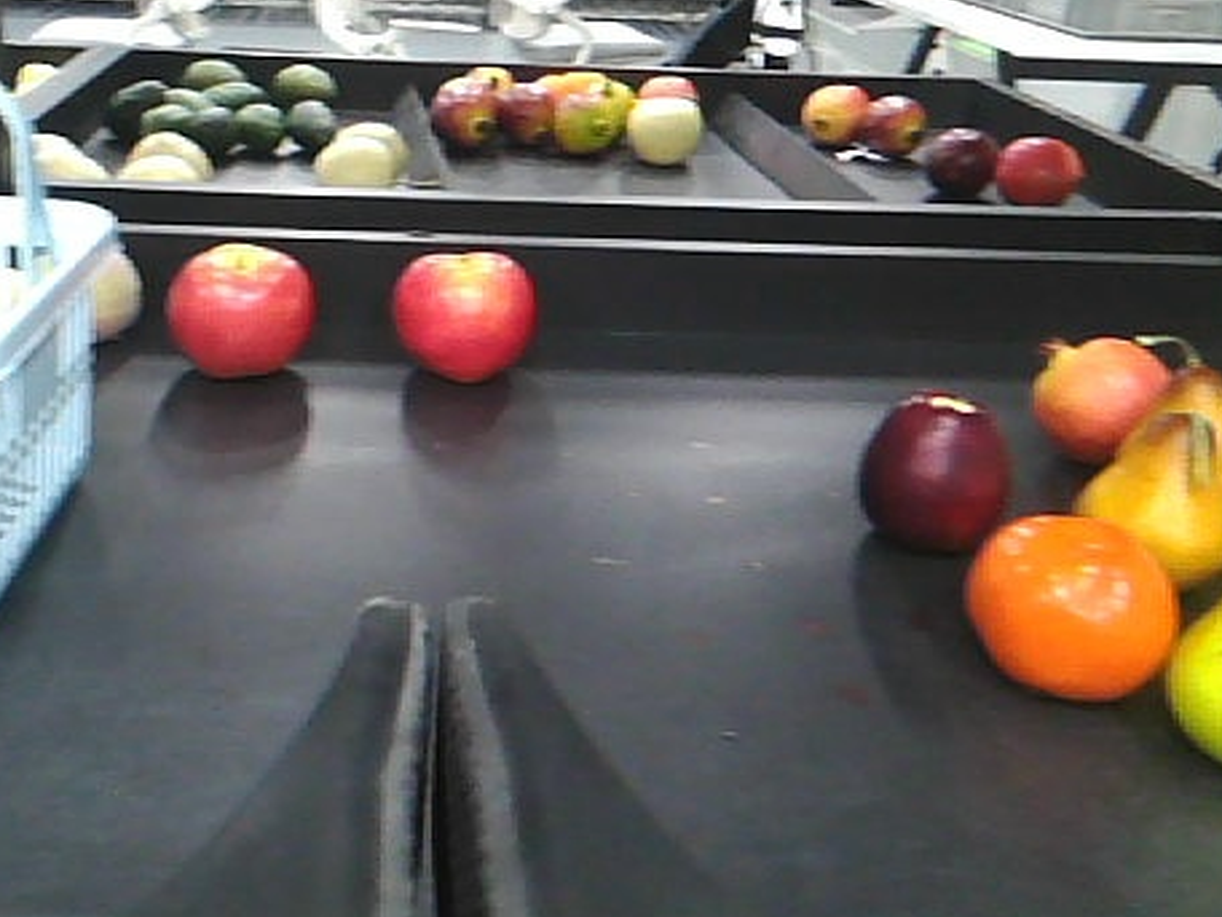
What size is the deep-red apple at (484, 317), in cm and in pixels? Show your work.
True size ~ 9.7 cm
Edge pixels: (395, 317), (534, 317)
Size in the image = 534 - 395 = 139 px
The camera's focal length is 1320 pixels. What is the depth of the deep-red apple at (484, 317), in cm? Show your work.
Distance = focal length * true size / size in the image = 1320 * 9.7 / 139 = 92.1 cm
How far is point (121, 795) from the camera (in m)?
0.519
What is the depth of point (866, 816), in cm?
52.3
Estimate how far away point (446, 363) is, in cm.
90.7
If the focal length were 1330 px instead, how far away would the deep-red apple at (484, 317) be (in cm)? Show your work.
Distance = focal length * true size / size in the image = 1330 * 9.7 / 139 = 92.8 cm
